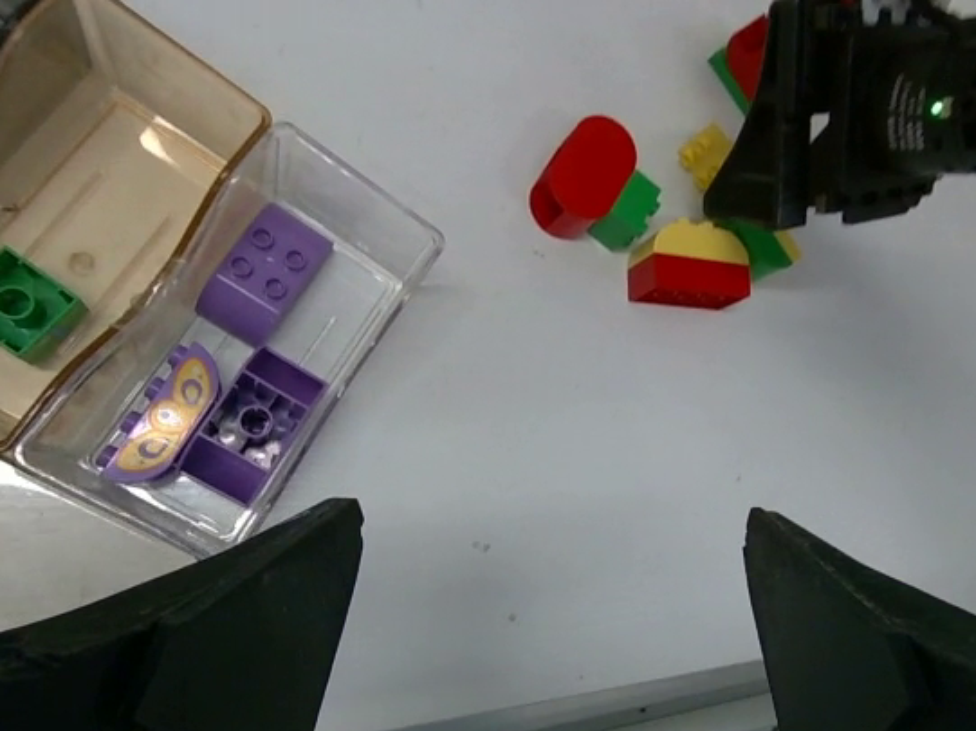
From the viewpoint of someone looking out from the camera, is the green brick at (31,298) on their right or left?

Left

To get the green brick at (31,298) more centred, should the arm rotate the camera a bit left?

Yes

